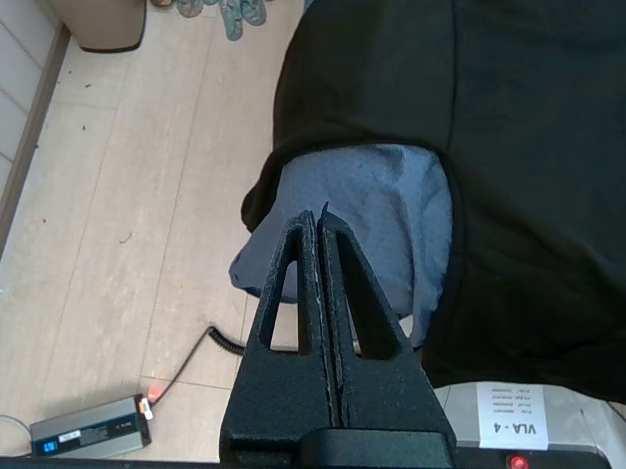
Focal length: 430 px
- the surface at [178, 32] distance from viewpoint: 1108 mm
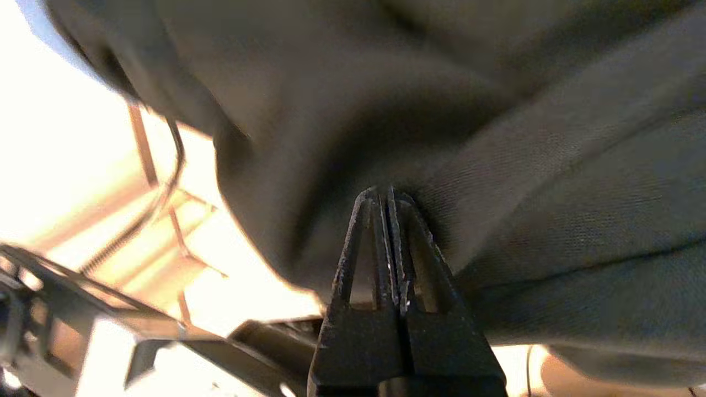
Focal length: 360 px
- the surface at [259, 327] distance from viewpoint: 501 mm
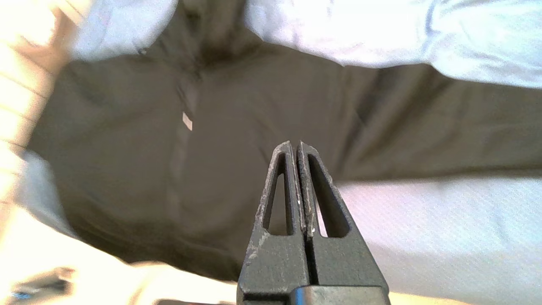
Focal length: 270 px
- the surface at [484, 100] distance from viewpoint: 423 mm
